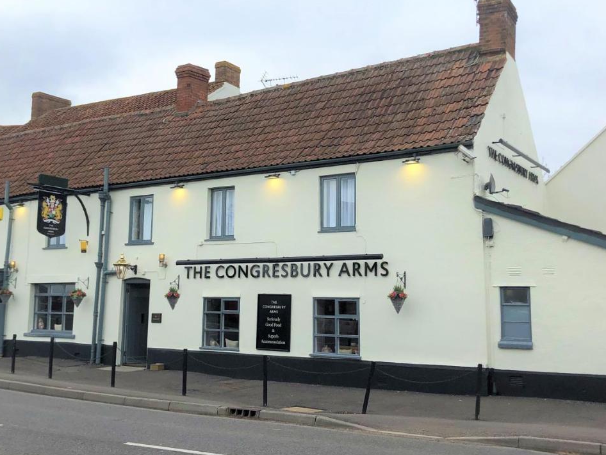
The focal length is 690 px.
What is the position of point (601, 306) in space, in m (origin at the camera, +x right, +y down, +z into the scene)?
(5.76, 1.52, 13.66)

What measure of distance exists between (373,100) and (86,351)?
11.0 meters

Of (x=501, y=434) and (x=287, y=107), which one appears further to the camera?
(x=287, y=107)

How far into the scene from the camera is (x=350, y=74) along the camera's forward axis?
771 inches

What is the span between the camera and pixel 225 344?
1823cm

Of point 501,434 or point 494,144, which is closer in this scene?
point 501,434

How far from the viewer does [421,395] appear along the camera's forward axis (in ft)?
49.0

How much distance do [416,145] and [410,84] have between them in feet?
9.33

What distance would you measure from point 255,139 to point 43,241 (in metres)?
8.02

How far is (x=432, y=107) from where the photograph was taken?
1660cm

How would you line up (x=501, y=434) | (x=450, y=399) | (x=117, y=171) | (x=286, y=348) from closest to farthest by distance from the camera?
(x=501, y=434) < (x=450, y=399) < (x=286, y=348) < (x=117, y=171)

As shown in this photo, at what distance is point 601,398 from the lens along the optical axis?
13.5m

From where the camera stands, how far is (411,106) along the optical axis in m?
17.0

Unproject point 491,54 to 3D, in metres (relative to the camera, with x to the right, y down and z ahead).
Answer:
(4.67, -4.29, 17.35)

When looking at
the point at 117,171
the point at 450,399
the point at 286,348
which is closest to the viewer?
the point at 450,399

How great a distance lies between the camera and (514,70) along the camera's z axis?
1843 cm

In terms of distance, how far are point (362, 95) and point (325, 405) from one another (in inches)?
337

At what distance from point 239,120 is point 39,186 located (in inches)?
240

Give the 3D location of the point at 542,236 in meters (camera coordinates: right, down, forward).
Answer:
(4.88, 0.19, 14.32)

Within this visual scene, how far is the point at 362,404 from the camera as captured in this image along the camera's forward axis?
13778 millimetres

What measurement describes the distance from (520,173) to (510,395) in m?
6.62

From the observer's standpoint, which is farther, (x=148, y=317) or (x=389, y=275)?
(x=148, y=317)

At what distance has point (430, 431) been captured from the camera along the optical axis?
36.7 feet
